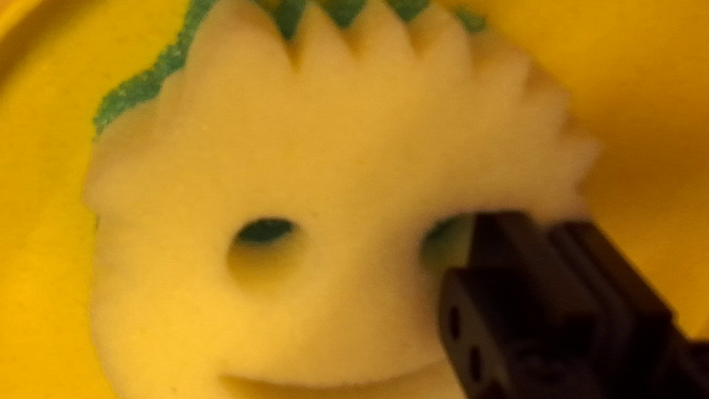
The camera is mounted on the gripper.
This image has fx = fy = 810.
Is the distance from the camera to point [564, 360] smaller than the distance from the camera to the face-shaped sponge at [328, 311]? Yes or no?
yes

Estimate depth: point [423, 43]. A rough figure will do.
14 cm

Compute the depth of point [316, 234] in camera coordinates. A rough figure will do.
15 cm

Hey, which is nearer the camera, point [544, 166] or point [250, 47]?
point [250, 47]

